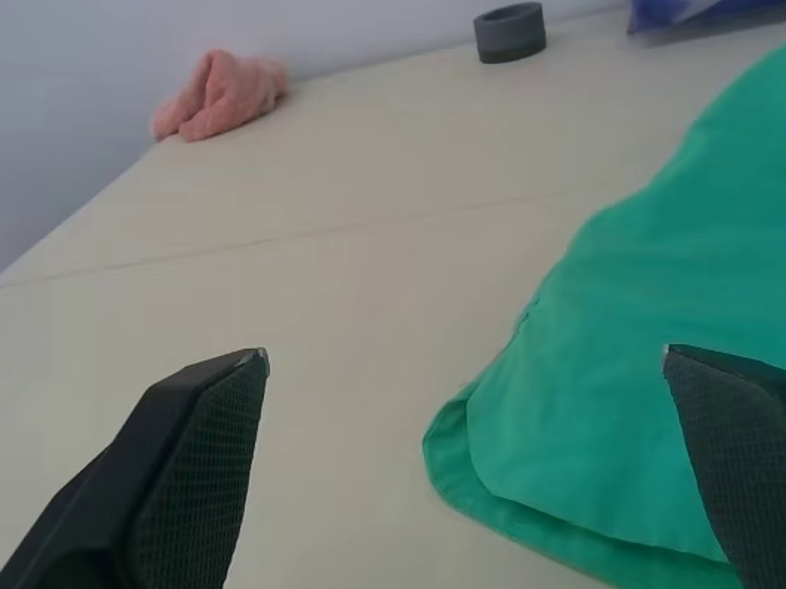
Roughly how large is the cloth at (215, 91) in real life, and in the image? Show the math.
True span ~ 15.3 cm
Edge pixels: (152, 117), (283, 65)
Apparent span = sqrt((283 - 152)**2 + (117 - 65)**2) = 141 px
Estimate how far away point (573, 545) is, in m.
0.141
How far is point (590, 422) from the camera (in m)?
0.157
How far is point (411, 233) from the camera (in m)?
0.299
